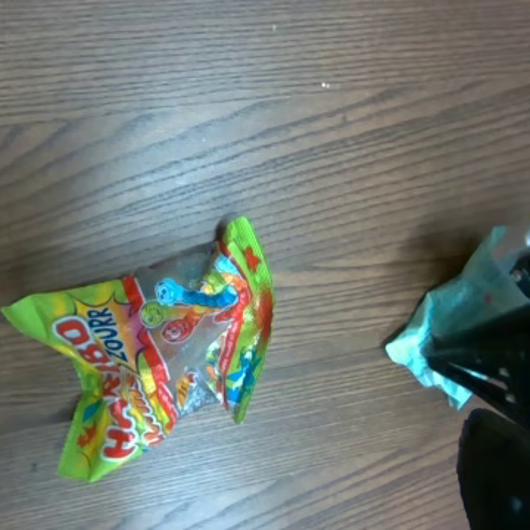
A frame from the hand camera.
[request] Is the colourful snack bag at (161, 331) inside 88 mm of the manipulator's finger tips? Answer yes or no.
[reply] no
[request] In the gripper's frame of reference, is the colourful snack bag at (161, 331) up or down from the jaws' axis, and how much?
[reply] down: 89 mm
